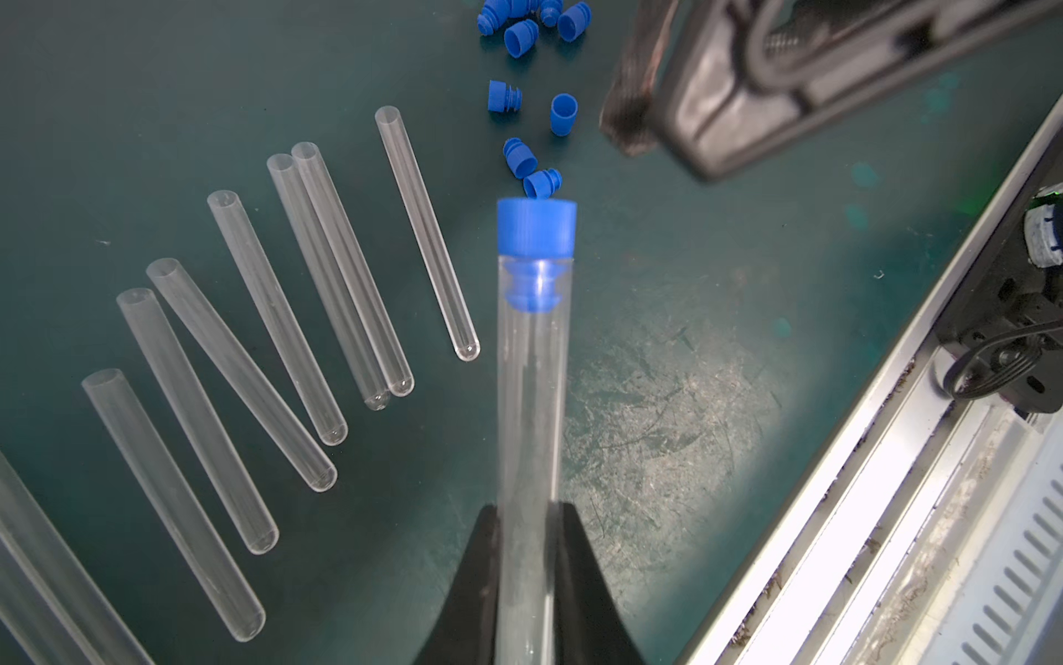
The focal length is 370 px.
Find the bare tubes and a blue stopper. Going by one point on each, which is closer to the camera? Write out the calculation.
Bare tubes: pixel (275, 316), depth ≈ 20.7 cm
Blue stopper: pixel (537, 228), depth ≈ 7.3 cm
Compare the depths: 7.3 < 20.7
Closer: blue stopper
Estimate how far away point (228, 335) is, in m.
0.205
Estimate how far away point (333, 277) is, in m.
0.212
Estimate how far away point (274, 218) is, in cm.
21.7
